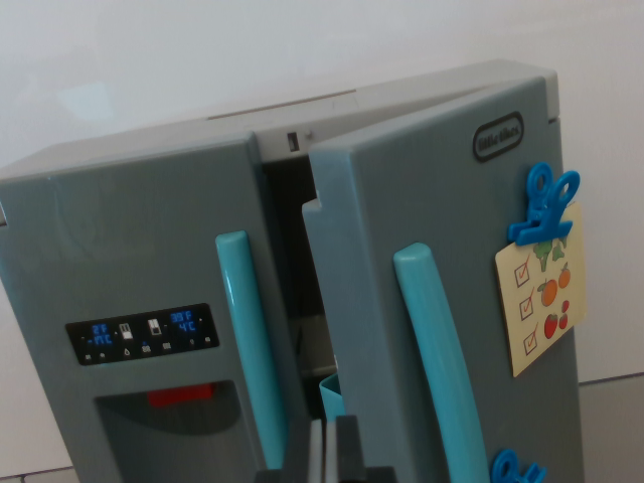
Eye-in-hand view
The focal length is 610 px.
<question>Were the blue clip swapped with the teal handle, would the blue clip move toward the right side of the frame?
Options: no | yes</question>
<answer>no</answer>
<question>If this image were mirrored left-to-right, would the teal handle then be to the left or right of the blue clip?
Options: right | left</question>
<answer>right</answer>
